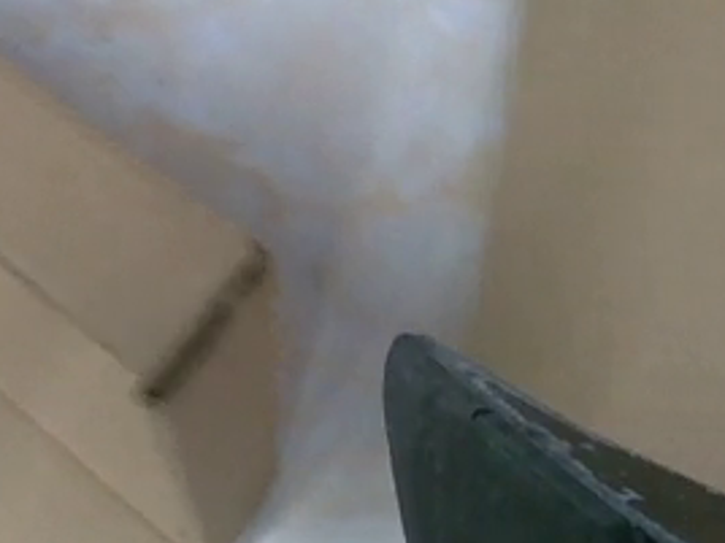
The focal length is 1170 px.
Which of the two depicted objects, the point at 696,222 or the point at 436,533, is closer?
the point at 436,533

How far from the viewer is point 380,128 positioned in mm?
320

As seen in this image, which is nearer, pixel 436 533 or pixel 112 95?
pixel 436 533

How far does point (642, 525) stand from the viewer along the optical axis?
0.094 m

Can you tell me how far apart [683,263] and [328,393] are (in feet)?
0.303

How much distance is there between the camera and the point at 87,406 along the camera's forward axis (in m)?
0.318

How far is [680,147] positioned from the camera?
0.274m

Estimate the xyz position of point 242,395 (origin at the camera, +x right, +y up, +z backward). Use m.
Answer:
(-0.023, -0.023, -0.224)

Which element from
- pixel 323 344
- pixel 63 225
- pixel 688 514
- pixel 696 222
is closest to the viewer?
pixel 688 514

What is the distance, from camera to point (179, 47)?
332 mm

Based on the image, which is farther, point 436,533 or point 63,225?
point 63,225

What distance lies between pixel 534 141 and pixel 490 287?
3.5 cm

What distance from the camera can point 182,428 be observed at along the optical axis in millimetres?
202

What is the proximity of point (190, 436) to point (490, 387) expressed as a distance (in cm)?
9.6

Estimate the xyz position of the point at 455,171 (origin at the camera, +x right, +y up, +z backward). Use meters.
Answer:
(0.022, 0.026, -0.315)

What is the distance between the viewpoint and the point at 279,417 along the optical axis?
1.019ft

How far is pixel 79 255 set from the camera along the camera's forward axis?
0.188m

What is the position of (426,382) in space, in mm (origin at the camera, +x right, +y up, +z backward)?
(6, -12, -136)

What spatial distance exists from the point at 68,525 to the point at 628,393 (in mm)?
148

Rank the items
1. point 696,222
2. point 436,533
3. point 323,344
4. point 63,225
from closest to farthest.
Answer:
point 436,533, point 63,225, point 696,222, point 323,344

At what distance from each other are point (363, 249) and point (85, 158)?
0.427 ft

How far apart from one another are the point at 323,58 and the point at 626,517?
0.244 metres

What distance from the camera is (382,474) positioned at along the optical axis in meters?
0.305
